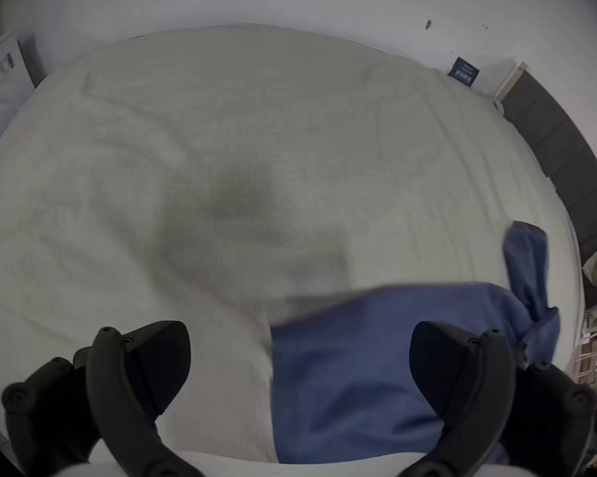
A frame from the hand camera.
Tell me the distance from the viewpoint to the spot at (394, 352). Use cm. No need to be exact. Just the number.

18

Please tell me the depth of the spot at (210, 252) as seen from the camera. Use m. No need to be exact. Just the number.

0.18

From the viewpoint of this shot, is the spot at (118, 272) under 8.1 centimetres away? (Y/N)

N

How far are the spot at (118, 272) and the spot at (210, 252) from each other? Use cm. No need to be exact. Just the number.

9

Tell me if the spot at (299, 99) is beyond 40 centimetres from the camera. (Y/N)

N

